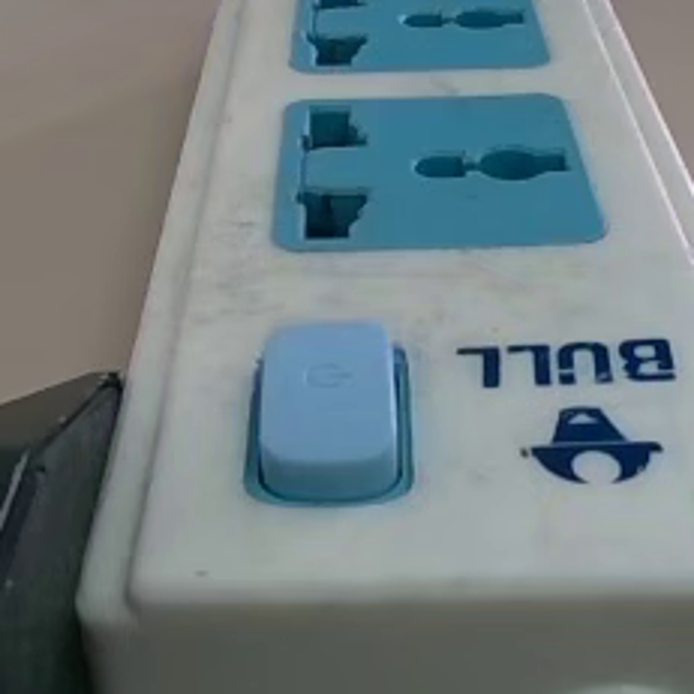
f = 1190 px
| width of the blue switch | 0.012 m |
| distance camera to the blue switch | 0.092 m |
